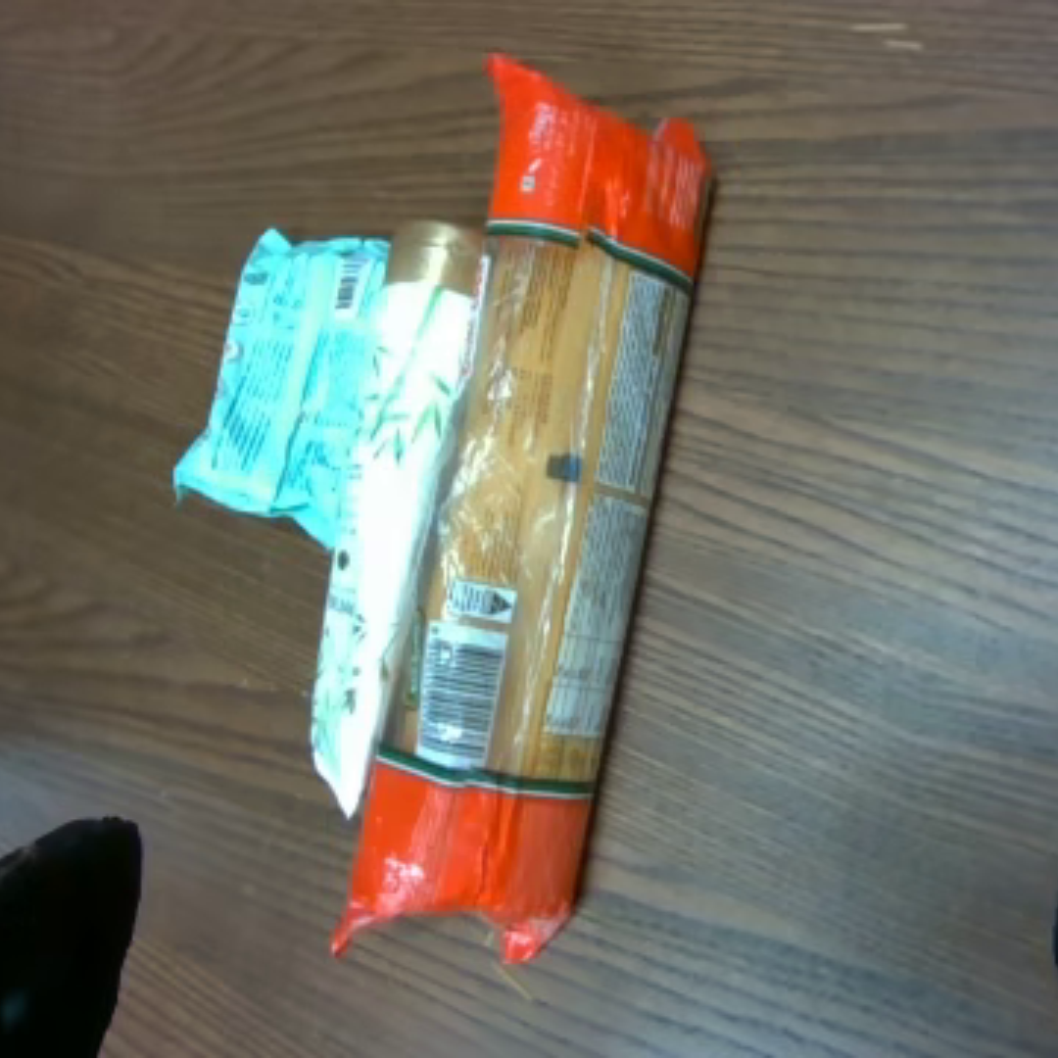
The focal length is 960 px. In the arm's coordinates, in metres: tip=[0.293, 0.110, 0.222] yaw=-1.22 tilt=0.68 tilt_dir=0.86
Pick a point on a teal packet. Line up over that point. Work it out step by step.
Teal packet: at (268, 454)
Where the gripper would land: (858, 740)
Offset right in the image ≈ -0.223 m
Offset up in the image ≈ 0.106 m
Image right, in the arm's axes = (cos(yaw), sin(yaw)) = (cos(-1.22), sin(-1.22)) = (0.344, -0.939)
Image up, in the arm's axes = (-sin(yaw), cos(yaw)) = (0.939, 0.344)
Move = offset right * image right + offset up * image up = -0.223 * (0.344, -0.939) + 0.106 * (0.939, 0.344) = (0.023, 0.246) m
Goal = tip + move = (0.293, 0.110) + (0.023, 0.246) = (0.316, 0.356) m
Distance to move = sqrt(0.023^2 + 0.246^2) = 0.247 m
Lined up already (within 0.02 m)? 0.247 >= 0.02, so no
